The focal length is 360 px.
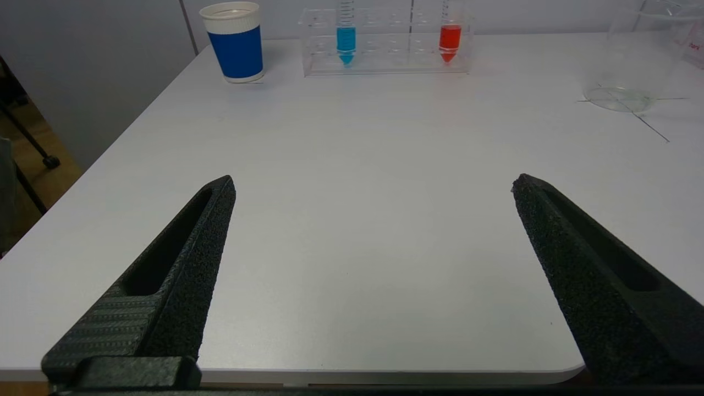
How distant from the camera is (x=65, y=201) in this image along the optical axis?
33.6cm

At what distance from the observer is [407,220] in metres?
0.299

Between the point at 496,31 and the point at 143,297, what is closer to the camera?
the point at 143,297

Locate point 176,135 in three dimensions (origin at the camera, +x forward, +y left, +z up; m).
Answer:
(0.415, 0.202, 0.070)

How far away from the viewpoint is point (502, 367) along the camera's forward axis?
0.206 m

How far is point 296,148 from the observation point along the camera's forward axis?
0.385 meters

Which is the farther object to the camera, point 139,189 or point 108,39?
point 108,39

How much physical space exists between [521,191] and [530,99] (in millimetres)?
395

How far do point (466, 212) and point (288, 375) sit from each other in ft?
0.620

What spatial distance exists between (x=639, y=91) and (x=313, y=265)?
0.433 meters

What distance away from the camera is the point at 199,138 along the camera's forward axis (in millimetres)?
409

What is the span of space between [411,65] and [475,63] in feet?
0.332

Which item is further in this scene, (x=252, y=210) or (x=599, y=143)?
(x=599, y=143)

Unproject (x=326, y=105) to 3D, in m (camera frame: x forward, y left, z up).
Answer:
(0.457, 0.028, 0.116)

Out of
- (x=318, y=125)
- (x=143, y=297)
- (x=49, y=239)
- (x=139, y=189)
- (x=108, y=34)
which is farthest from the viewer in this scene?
(x=108, y=34)

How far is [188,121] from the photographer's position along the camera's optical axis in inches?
17.37

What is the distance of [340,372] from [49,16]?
0.875 metres

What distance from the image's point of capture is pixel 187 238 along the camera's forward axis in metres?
0.091

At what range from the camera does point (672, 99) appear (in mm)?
435

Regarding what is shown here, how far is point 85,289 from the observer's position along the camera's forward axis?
10.21 inches

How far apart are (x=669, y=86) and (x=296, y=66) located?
1.707 feet

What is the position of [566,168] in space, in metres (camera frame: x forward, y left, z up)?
(0.342, -0.212, 0.026)

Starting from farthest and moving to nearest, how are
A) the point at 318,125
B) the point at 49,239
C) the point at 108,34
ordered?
the point at 108,34, the point at 318,125, the point at 49,239
